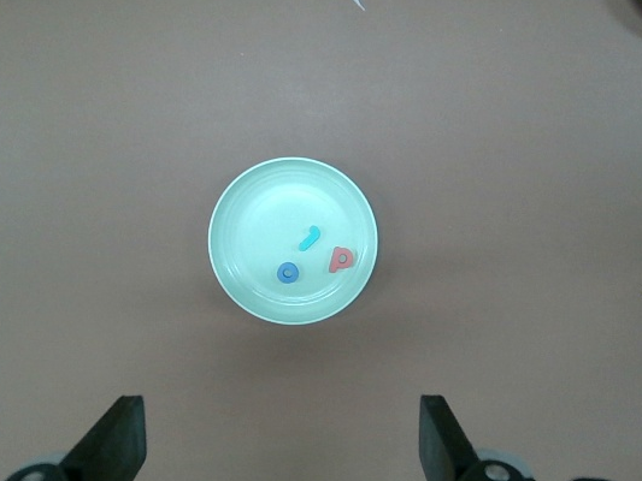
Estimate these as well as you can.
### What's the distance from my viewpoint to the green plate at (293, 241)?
~22.3 inches

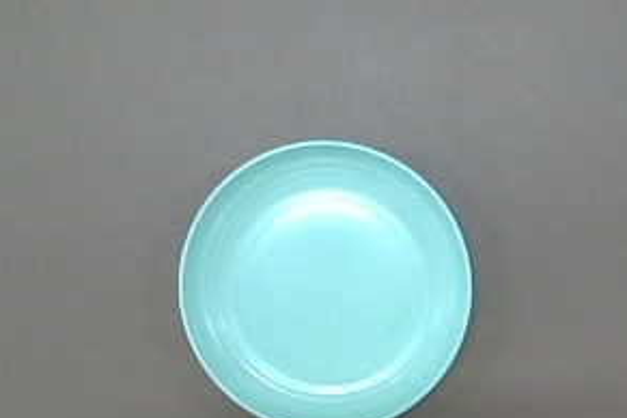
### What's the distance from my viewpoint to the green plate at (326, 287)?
~23.0 inches

